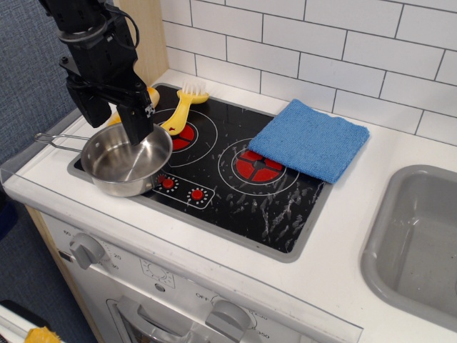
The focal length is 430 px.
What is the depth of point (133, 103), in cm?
36.9
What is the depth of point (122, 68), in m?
0.378
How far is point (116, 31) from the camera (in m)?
0.360
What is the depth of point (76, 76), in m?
0.399
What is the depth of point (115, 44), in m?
0.363
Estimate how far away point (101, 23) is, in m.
0.342
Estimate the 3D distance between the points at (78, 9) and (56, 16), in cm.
1.9
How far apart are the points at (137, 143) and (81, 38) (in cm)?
10.6
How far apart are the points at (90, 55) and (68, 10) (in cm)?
3.7
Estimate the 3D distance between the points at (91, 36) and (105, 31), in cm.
1.8
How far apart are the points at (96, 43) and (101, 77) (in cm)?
2.9
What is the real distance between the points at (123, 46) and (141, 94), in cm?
4.8
